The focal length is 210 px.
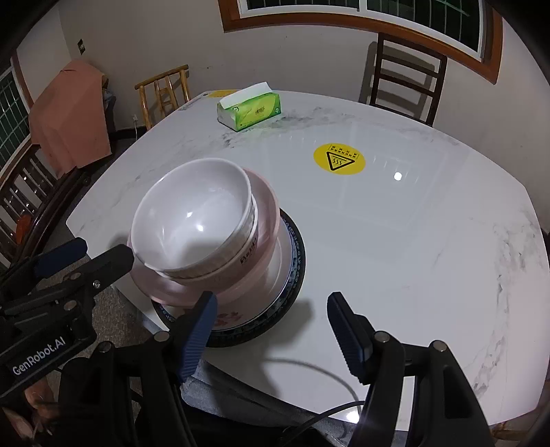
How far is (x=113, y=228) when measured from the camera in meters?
0.327

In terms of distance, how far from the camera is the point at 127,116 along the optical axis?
1595 millimetres

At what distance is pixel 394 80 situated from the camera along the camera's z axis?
65.2cm

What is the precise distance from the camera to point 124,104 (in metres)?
1.461

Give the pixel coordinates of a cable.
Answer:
(330, 411)

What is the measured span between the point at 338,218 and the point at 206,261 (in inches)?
8.27

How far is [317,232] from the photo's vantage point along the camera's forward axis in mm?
278

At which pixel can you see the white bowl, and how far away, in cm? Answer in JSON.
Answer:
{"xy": [196, 213], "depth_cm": 21.0}

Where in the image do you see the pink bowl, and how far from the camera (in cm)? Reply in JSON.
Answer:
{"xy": [265, 234], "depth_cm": 16.3}

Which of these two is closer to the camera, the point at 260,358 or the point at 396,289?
the point at 260,358

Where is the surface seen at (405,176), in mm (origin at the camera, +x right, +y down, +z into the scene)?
(248, -115, 323)

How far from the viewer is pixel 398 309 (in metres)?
0.210

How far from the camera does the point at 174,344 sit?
7.1 centimetres

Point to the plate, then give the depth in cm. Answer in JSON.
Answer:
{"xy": [292, 268], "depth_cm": 21.3}

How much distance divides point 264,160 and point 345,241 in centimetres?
21.3

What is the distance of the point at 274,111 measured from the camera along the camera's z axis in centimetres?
45.4

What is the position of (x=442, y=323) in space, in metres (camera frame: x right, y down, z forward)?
(0.219, 0.109, 0.187)

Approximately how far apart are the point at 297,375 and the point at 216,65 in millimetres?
1530

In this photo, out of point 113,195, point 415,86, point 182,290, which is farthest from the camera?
point 415,86

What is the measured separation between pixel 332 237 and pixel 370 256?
2.19 inches
